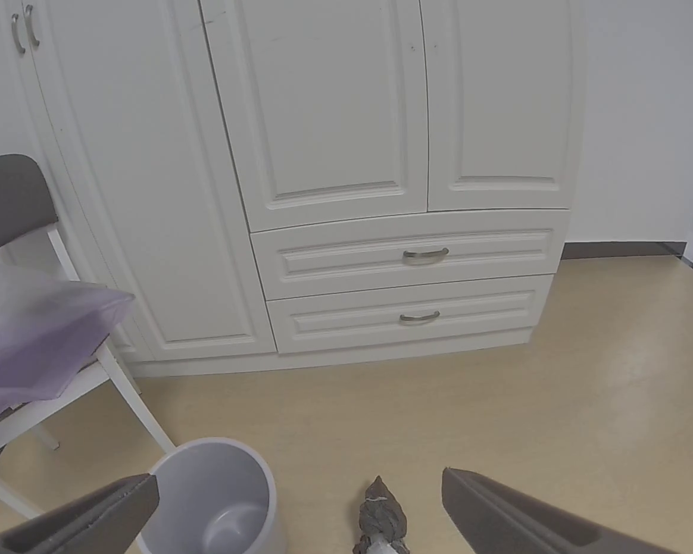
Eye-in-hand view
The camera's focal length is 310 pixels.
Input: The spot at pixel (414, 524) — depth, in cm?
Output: Depth: 49.4 cm.
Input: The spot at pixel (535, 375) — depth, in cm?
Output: Depth: 82.2 cm.
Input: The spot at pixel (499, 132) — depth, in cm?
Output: Depth: 62.1 cm.
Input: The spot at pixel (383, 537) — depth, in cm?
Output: Depth: 42.0 cm.
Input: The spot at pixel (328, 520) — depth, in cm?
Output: Depth: 50.4 cm.
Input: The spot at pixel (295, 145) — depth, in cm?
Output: Depth: 59.8 cm.
